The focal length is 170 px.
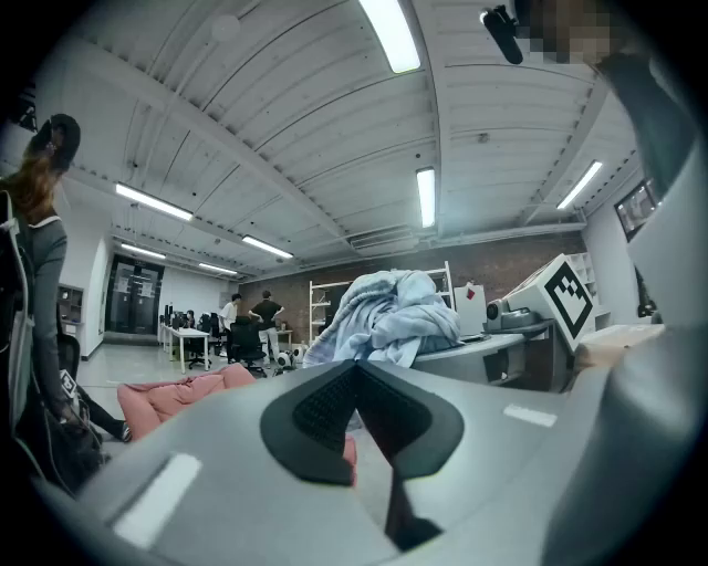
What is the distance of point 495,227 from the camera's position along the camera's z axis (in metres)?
3.23

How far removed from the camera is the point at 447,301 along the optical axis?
287.1 cm

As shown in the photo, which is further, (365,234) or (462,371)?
(365,234)

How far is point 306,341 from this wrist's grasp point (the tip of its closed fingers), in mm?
4836

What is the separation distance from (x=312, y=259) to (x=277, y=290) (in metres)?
1.64

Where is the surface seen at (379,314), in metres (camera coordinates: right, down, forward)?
(0.025, 0.030, 0.156)

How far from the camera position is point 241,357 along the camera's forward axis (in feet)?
8.64

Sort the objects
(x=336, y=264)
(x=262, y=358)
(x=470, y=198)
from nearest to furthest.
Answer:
(x=470, y=198) → (x=262, y=358) → (x=336, y=264)

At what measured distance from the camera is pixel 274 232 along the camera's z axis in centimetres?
344.4

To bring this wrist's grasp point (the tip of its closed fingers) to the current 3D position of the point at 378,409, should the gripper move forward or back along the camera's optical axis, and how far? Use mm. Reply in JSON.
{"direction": "back", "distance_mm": 27}

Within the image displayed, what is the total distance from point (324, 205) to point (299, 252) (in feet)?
6.58

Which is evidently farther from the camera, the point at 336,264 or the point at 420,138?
the point at 336,264

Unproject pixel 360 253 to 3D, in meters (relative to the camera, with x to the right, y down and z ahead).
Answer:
(0.166, -0.759, 4.266)

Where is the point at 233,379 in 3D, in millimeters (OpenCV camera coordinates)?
(-623, 506, 690)

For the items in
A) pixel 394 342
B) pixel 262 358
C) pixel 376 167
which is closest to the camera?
pixel 394 342

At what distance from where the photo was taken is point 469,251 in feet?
11.09

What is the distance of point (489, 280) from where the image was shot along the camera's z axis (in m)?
3.11

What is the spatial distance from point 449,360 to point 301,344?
4984 mm

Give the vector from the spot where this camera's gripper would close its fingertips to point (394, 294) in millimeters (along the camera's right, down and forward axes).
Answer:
(33, -42, 54)

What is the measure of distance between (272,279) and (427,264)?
4.71 metres

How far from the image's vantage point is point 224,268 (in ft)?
14.23

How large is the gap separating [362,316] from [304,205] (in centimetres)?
266.9

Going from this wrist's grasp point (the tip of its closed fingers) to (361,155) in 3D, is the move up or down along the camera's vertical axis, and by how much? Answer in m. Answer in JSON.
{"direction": "up", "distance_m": 1.633}

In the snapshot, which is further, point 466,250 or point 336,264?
point 336,264

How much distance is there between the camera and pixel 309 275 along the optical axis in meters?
4.93

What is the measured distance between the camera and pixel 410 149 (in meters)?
1.65

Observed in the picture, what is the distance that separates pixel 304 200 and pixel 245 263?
3.89 metres
